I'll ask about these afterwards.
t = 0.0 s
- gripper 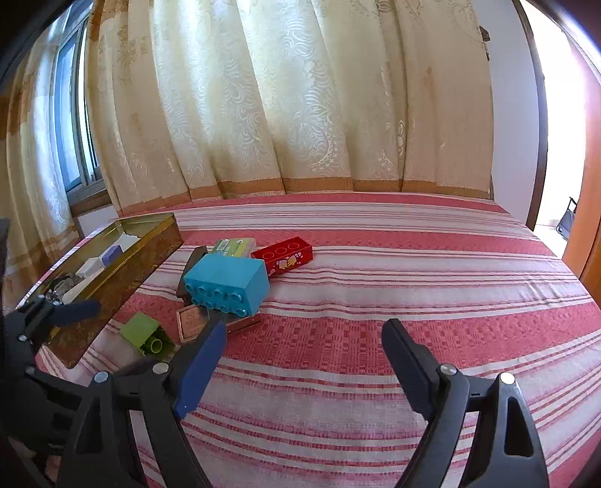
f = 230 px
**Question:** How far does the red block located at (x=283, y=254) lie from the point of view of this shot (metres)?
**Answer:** 0.253

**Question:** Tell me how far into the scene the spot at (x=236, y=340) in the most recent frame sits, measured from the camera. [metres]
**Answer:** 0.182

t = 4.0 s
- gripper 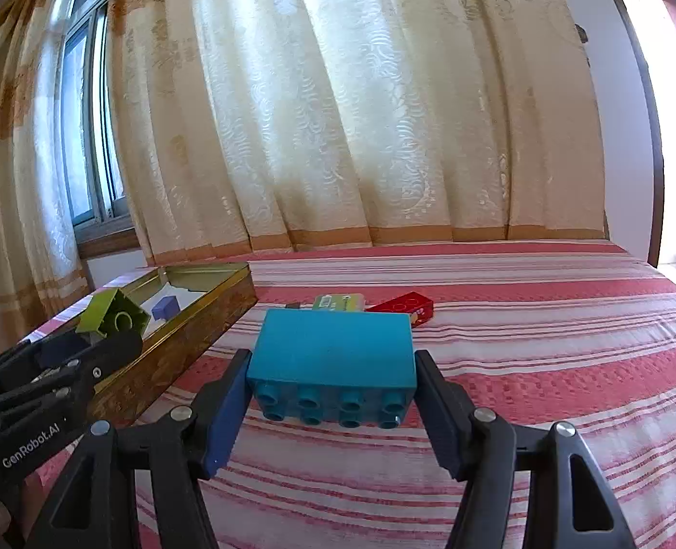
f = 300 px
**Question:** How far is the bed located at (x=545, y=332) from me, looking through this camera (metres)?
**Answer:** 0.232

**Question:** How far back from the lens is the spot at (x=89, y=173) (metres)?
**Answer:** 0.737

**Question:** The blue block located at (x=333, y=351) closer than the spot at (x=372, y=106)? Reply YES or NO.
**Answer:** YES

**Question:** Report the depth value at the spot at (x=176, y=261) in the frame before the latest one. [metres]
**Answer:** 0.302

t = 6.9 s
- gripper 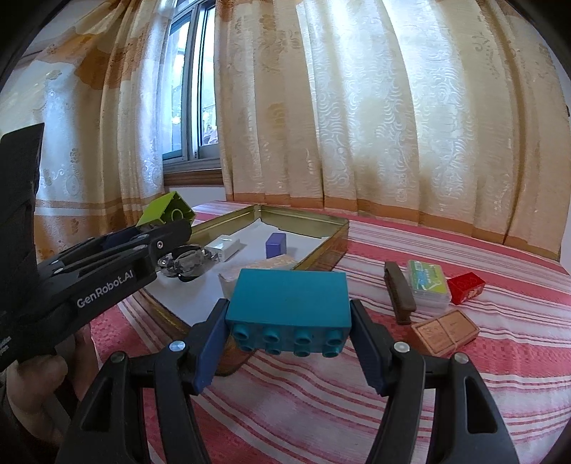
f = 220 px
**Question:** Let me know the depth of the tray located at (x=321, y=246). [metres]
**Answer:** 0.246

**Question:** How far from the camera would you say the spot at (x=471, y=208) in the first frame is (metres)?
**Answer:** 0.381

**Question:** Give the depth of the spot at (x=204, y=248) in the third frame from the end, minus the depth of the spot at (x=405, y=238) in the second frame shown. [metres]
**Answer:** -0.263

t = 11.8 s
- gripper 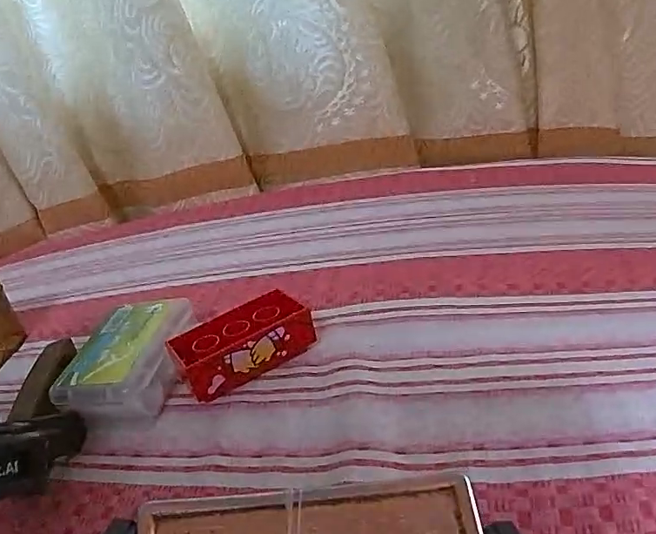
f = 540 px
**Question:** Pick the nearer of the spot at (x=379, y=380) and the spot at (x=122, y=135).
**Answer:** spot at (x=379, y=380)

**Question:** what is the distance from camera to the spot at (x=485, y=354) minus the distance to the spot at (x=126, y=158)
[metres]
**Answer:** -0.273

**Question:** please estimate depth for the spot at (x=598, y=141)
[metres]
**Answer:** 0.449

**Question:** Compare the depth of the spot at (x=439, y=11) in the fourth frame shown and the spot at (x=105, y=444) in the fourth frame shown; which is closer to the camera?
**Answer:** spot at (x=105, y=444) in the fourth frame shown

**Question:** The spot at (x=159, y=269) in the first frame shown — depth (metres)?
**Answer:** 0.290

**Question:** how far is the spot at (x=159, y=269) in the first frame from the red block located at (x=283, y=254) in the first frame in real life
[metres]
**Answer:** 0.193

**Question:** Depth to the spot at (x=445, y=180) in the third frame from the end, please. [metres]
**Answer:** 0.489

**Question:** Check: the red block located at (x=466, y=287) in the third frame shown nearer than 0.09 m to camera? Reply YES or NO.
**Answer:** NO

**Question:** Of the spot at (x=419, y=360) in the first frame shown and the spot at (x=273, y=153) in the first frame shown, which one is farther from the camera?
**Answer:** spot at (x=273, y=153) in the first frame shown

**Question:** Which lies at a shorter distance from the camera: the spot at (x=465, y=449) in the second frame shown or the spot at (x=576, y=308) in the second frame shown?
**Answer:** spot at (x=465, y=449) in the second frame shown

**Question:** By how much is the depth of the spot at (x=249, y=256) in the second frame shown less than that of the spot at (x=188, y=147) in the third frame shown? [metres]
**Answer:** 0.268

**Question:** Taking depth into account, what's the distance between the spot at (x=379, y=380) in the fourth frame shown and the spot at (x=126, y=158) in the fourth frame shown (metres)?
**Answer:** 0.388

